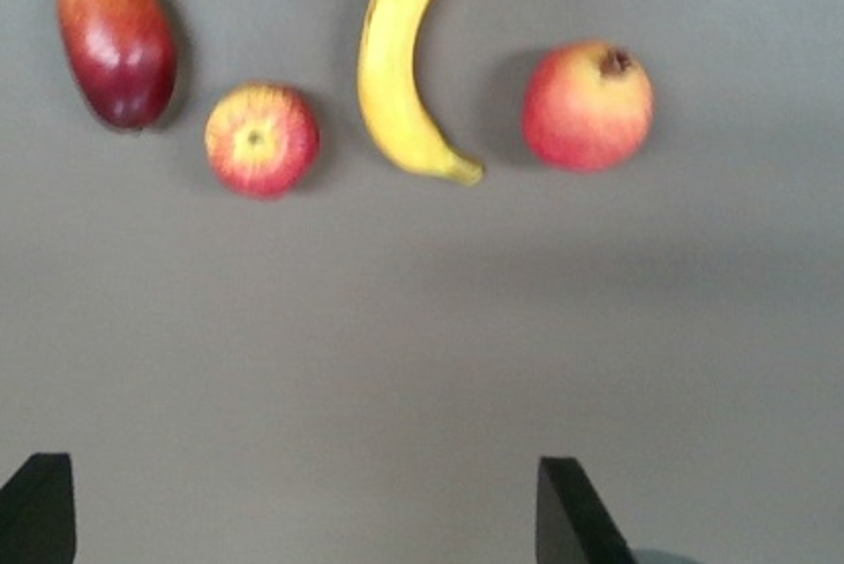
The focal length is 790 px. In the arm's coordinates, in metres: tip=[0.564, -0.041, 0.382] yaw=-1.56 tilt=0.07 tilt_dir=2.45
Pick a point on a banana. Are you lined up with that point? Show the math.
Banana: at (409, 39)
Where the gripper would land: (366, 209)
Gap right in the image ≈ 0.030 m
Gap up in the image ≈ 0.113 m
Image right, in the arm's axes = (cos(yaw), sin(yaw)) = (cos(-1.56), sin(-1.56)) = (0.011, -1.000)
Image up, in the arm's axes = (-sin(yaw), cos(yaw)) = (1.000, 0.011)
Move = gap right · image right + gap up · image up = 0.030 · (0.011, -1.000) + 0.113 · (1.000, 0.011) = (0.113, -0.029) m
Target = tip + move = (0.564, -0.041) + (0.113, -0.029) = (0.677, -0.070) m
Length of the move = √(0.113² + (-0.029)²) = 0.117 m
Lined up (within 0.02 m)? 0.117 ≥ 0.02, so no
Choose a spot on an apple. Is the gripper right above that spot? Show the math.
Apple: at (261, 139)
Where the gripper would land: (366, 209)
Gap right in the image ≈ -0.060 m
Gap up in the image ≈ 0.055 m
Image right, in the arm's axes = (cos(yaw), sin(yaw)) = (cos(-1.56), sin(-1.56)) = (0.011, -1.000)
Image up, in the arm's axes = (-sin(yaw), cos(yaw)) = (1.000, 0.011)
Move = gap right · image right + gap up · image up = -0.060 · (0.011, -1.000) + 0.055 · (1.000, 0.011) = (0.054, 0.061) m
Target = tip + move = (0.564, -0.041) + (0.054, 0.061) = (0.618, 0.020) m
Length of the move = √(0.054² + 0.061²) = 0.081 m
Lined up (within 0.02 m)? 0.081 ≥ 0.02, so no
